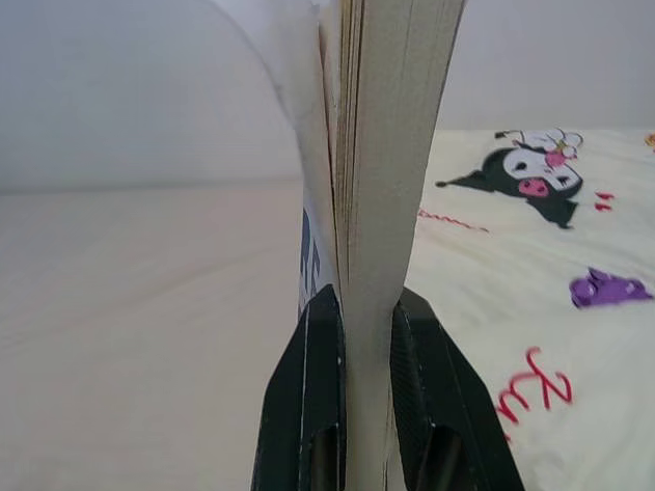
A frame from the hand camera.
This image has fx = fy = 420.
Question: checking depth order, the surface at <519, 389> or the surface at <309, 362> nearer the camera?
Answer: surface at <309, 362>

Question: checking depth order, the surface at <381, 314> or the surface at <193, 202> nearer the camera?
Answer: surface at <381, 314>

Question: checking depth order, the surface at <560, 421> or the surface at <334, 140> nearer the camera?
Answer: surface at <334, 140>

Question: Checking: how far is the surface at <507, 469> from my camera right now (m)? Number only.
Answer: 0.061

